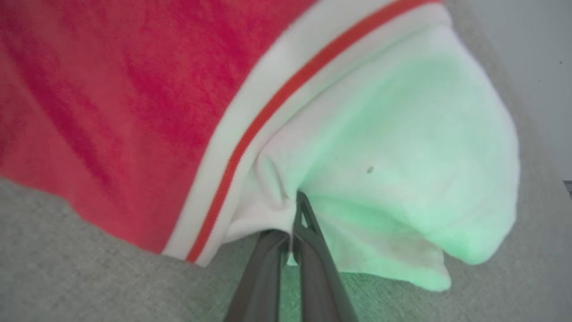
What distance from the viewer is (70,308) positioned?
7.8 cm
